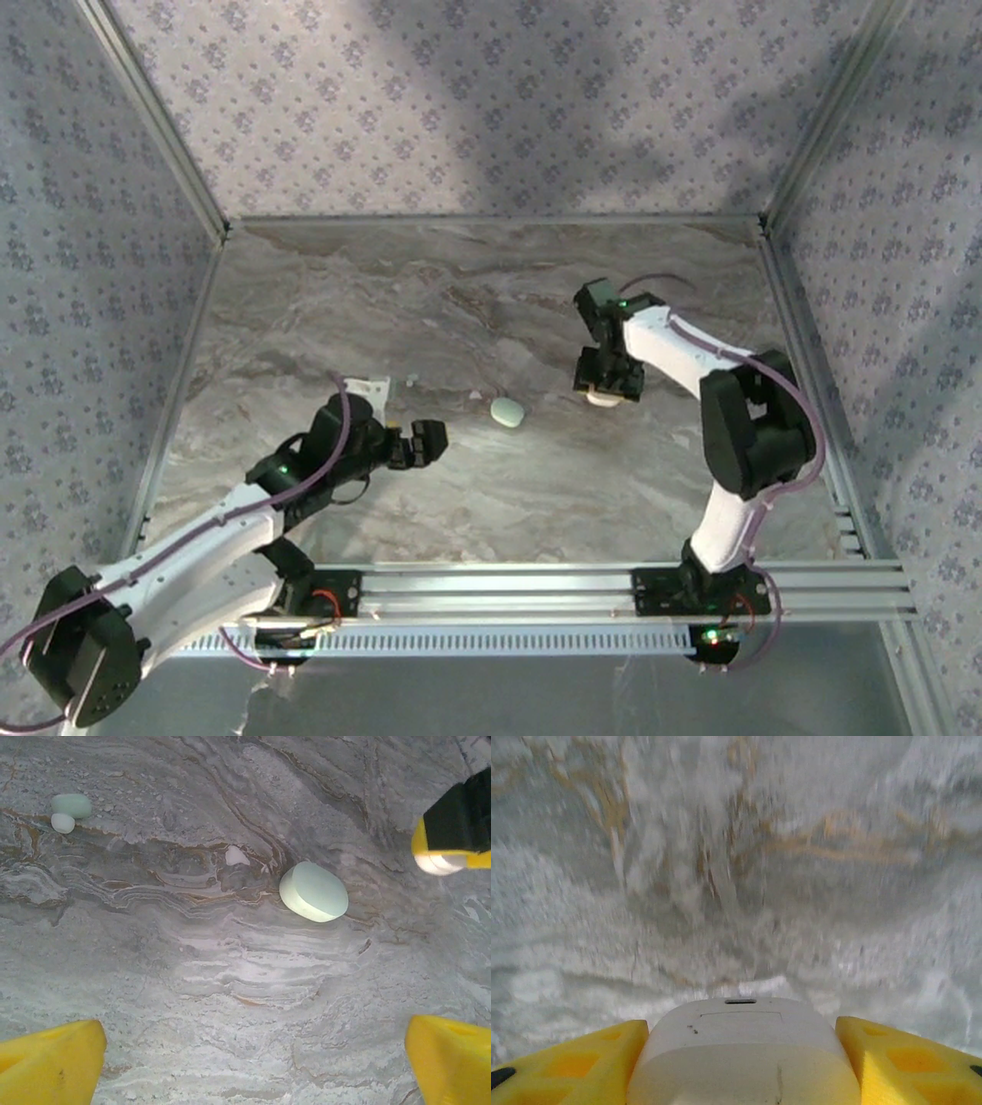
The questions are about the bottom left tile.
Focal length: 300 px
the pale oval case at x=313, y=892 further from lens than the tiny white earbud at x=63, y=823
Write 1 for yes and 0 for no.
1
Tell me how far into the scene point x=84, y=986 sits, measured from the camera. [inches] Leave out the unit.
6.5
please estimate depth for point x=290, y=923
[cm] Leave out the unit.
24.9
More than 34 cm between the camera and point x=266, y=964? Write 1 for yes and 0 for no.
0
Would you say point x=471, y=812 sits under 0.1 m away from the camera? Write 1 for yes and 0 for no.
0
